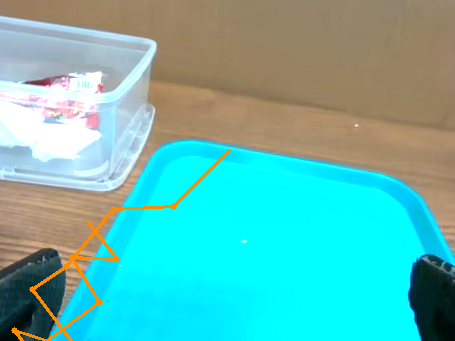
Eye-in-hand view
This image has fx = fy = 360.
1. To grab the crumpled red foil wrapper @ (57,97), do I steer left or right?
Left
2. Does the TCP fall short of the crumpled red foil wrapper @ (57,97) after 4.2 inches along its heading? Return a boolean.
True
